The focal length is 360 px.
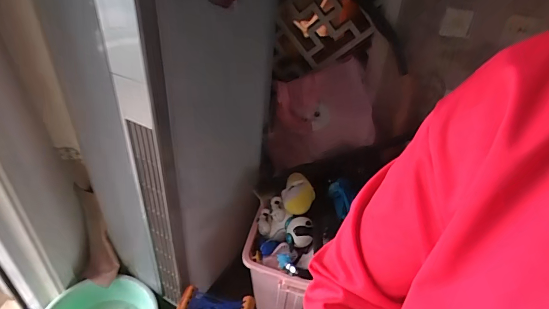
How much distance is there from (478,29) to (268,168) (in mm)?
791

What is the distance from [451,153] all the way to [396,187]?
0.06 meters

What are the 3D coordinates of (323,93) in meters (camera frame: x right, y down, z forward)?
(0.154, -0.193, 1.128)

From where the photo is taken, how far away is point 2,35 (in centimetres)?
80.0

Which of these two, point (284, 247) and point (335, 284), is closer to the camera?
point (335, 284)

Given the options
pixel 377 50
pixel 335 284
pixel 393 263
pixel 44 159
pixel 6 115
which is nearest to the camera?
pixel 393 263

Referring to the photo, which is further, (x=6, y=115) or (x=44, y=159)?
(x=44, y=159)

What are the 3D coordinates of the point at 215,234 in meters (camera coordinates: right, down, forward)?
(-0.189, 0.255, 1.131)

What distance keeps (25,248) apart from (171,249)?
0.46 metres

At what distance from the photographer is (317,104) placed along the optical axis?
3.769 ft

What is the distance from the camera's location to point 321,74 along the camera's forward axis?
1.06 m

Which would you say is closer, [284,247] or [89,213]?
[284,247]

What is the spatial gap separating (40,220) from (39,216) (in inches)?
0.49

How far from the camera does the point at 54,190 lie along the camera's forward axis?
1.08 m

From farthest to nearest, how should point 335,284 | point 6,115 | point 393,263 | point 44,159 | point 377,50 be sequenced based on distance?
point 377,50, point 44,159, point 6,115, point 335,284, point 393,263

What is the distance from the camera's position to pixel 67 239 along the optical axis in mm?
1139

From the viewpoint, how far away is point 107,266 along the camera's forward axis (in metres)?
1.18

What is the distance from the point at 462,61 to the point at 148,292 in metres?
1.25

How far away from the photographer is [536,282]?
0.593ft

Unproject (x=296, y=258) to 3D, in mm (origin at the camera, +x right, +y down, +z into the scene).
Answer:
(65, 309, 1052)

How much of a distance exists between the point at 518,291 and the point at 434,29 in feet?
3.46

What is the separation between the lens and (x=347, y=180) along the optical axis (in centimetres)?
117.4

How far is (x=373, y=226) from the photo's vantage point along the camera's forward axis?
0.30 m
